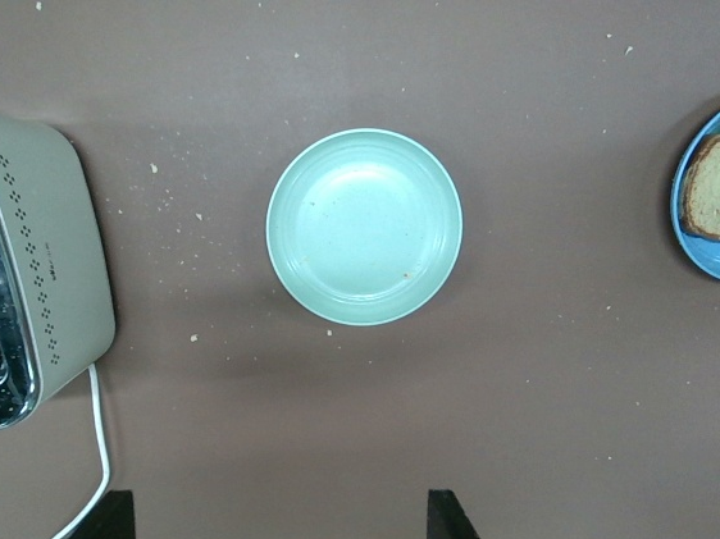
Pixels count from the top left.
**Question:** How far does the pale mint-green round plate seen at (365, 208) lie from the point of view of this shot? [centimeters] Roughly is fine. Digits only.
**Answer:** 52

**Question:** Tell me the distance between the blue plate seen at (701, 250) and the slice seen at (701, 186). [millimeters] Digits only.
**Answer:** 68

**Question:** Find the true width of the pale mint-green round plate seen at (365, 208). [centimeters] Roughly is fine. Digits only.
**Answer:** 20

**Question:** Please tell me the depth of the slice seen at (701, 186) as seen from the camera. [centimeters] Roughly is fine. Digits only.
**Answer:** 49

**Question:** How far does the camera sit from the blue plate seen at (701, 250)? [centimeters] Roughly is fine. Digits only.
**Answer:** 52

